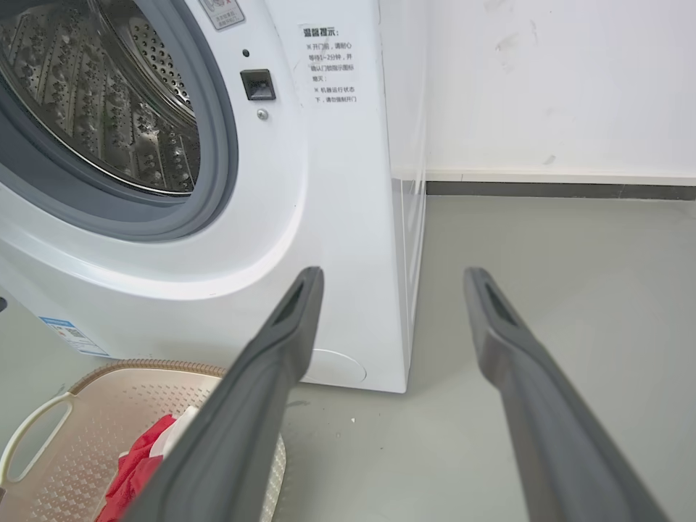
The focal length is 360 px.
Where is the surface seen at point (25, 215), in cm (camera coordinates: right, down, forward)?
(-39.2, -5.5, 46.2)

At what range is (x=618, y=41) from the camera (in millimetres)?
620

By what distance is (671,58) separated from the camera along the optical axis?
1.996ft

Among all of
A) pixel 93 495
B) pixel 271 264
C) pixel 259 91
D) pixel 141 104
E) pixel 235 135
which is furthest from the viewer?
pixel 141 104

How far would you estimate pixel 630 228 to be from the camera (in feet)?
2.459

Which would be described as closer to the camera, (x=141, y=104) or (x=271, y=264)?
(x=271, y=264)

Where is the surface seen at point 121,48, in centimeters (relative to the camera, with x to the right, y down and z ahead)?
(-40.3, -37.8, 65.9)

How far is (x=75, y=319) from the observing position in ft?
1.946

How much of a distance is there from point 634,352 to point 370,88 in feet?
2.049

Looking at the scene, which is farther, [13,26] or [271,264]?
[13,26]

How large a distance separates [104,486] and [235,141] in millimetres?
533

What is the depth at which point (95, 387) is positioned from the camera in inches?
20.29

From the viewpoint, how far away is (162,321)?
53.1cm

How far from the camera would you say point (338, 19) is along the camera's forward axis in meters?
0.216

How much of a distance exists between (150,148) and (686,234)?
1122mm

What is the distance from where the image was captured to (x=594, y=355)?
560 millimetres

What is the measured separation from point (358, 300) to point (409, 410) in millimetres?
257

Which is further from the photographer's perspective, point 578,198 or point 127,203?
point 578,198

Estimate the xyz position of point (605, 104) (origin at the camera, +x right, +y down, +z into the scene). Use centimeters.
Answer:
(54.9, -33.7, 69.6)

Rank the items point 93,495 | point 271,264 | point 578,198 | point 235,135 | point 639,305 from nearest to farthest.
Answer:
point 235,135, point 271,264, point 93,495, point 639,305, point 578,198

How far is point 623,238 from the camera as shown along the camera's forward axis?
0.731m

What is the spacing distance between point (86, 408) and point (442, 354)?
1.741 feet

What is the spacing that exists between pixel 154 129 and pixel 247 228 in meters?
0.440
